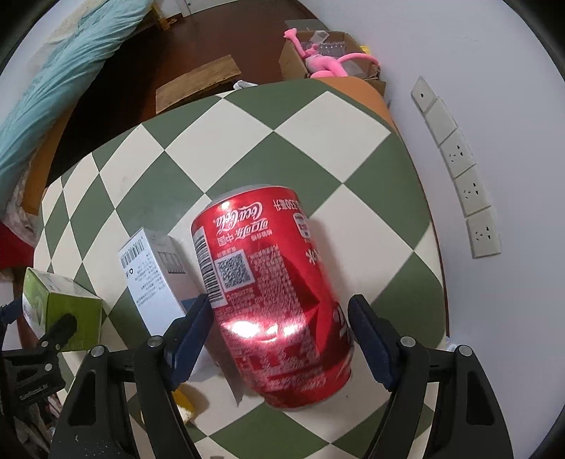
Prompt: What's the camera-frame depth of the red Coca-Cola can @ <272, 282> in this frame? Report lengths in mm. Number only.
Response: 91

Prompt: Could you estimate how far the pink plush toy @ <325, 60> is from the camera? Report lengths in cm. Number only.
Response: 47.6

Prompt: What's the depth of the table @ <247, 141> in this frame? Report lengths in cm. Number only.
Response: 17.5

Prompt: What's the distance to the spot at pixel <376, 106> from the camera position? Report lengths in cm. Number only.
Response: 17.3

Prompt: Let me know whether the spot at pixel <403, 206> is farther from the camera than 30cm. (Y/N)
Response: N.

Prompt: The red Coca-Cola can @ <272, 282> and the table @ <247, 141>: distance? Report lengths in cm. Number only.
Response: 13.6

